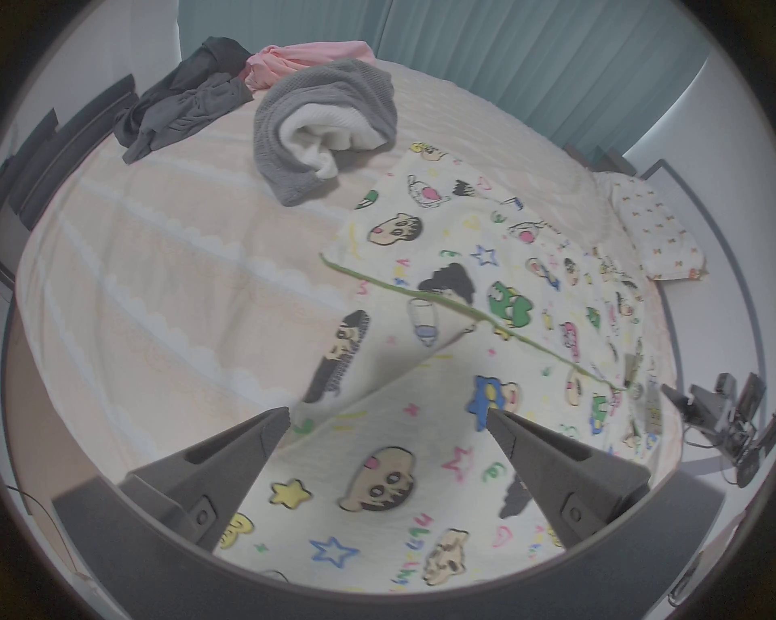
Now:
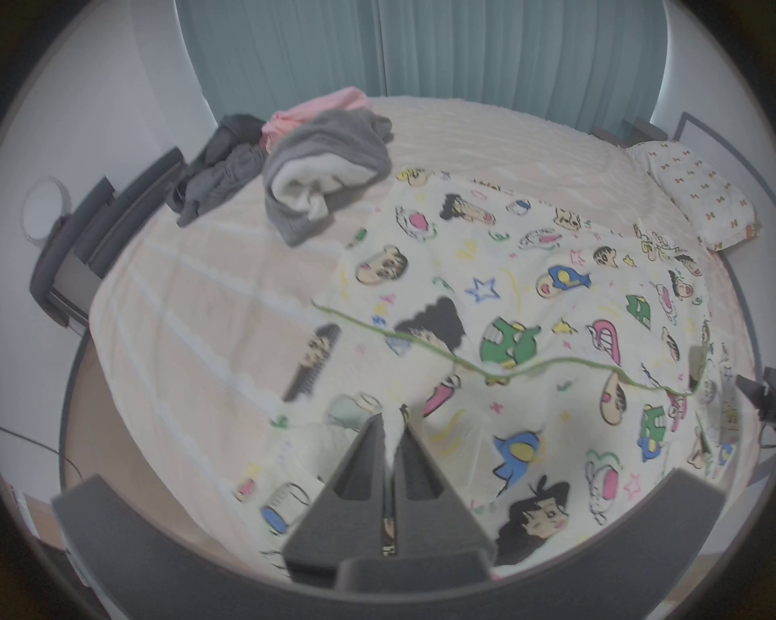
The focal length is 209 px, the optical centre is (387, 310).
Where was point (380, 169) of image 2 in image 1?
[389, 138]
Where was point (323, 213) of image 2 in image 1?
[333, 173]
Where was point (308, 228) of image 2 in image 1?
[312, 187]
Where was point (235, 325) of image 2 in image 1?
[217, 302]
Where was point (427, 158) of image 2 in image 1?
[430, 139]
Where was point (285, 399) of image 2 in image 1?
[307, 399]
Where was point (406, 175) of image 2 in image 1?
[420, 149]
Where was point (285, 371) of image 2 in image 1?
[303, 366]
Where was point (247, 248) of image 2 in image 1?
[222, 198]
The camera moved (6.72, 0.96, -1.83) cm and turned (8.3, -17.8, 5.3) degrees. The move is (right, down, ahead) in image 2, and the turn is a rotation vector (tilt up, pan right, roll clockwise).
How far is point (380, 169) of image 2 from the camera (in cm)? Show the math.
In image 1: (389, 138)
Lens distortion: too large to triangulate
Depth ≈ 26.0 cm
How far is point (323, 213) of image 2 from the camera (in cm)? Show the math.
In image 1: (333, 173)
Lens distortion: too large to triangulate
Depth ≈ 21.4 cm
